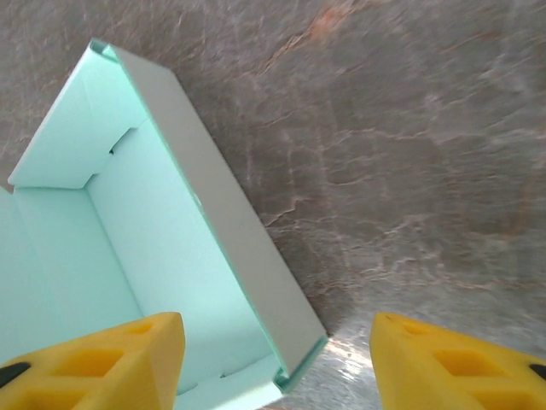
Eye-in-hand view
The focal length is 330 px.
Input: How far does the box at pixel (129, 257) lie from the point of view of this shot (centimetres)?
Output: 19.8 cm
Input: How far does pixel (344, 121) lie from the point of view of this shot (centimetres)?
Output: 13.1 cm
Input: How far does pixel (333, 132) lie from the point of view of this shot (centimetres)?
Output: 13.3 cm
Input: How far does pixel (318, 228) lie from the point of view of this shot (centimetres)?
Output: 13.9 cm
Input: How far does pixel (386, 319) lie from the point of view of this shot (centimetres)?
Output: 8.4 cm
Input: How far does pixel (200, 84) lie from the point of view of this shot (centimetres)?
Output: 16.4 cm
